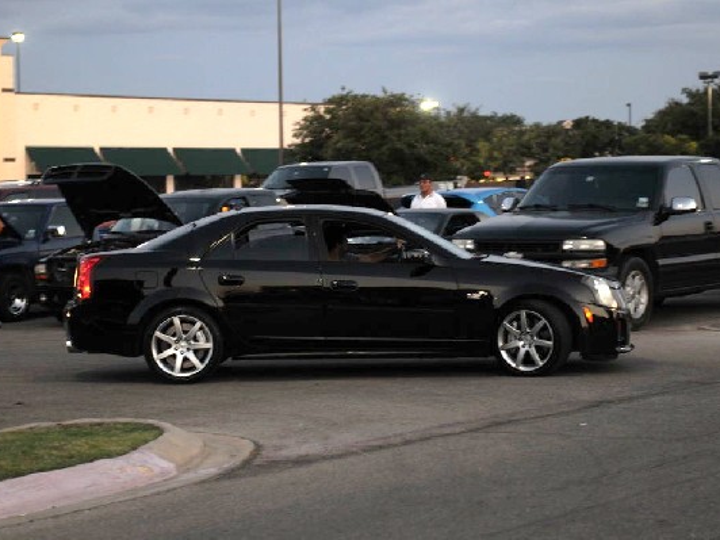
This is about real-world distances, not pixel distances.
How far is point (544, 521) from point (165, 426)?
3.30 meters

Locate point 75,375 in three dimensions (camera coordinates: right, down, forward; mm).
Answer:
(-2723, 1009, 13565)

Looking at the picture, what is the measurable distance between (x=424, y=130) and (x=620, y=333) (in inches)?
1589

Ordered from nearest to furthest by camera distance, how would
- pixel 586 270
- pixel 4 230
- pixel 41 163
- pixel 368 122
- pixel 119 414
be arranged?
pixel 119 414 → pixel 586 270 → pixel 4 230 → pixel 368 122 → pixel 41 163

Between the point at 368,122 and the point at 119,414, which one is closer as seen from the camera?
the point at 119,414

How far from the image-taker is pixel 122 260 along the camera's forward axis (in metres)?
12.7

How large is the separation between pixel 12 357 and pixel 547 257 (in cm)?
605

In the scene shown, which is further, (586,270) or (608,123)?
(608,123)

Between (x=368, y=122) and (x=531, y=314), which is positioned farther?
(x=368, y=122)

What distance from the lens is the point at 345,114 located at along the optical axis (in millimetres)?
51471

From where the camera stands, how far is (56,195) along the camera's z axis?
26.6 metres

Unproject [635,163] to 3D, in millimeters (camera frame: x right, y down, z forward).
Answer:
(3459, -1343, 17799)

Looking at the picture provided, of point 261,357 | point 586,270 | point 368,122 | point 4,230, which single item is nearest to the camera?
point 261,357

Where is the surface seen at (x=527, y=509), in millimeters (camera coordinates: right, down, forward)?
(872, 1250, 7399)

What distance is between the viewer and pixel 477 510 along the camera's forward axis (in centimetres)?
740

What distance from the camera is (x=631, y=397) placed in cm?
1129

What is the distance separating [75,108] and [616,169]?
160 ft

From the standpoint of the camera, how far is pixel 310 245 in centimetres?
1273

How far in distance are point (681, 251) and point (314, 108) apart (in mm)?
37409

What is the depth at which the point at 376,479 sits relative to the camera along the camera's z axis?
8.26 m

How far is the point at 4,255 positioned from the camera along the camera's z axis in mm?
21161

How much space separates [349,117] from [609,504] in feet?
146

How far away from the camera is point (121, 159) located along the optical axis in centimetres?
6329
